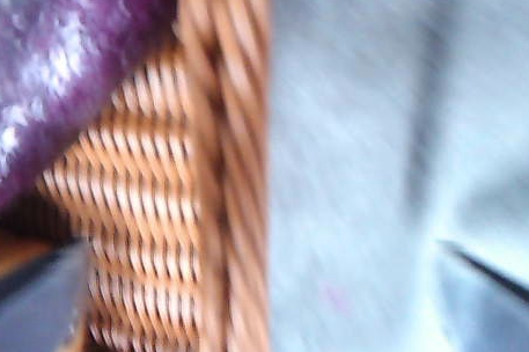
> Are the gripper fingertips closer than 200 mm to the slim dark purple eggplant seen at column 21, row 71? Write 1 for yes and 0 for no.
1
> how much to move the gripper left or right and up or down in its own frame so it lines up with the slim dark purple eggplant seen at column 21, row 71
60 mm left, 45 mm up
